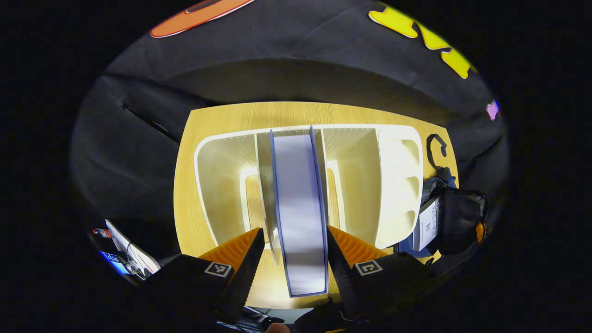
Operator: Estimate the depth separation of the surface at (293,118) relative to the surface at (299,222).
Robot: 0.268 metres
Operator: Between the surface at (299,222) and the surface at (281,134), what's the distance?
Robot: 0.114 metres
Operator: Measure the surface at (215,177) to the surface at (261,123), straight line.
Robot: 0.225 metres
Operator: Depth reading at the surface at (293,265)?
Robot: 0.093 metres
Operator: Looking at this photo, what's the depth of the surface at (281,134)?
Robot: 0.167 metres
